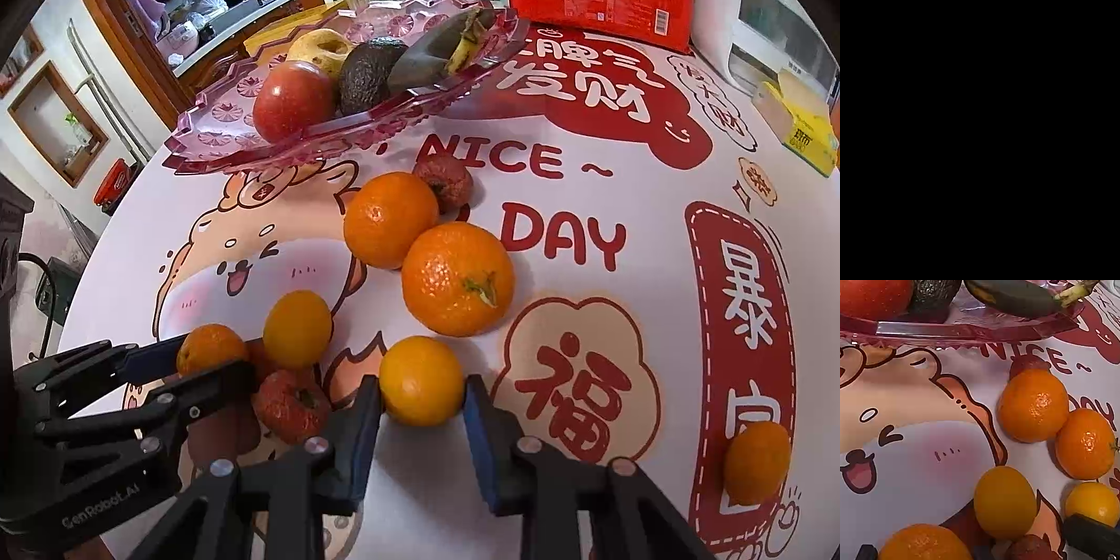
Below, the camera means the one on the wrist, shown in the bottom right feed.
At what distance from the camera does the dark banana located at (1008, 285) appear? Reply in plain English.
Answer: I'd say 0.184 m.
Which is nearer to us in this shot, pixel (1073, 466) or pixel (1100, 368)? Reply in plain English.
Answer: It looks like pixel (1073, 466) is nearer.
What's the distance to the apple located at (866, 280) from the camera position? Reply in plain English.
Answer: Close to 0.149 m.
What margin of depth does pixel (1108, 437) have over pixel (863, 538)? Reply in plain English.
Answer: Roughly 0.050 m farther from the camera.
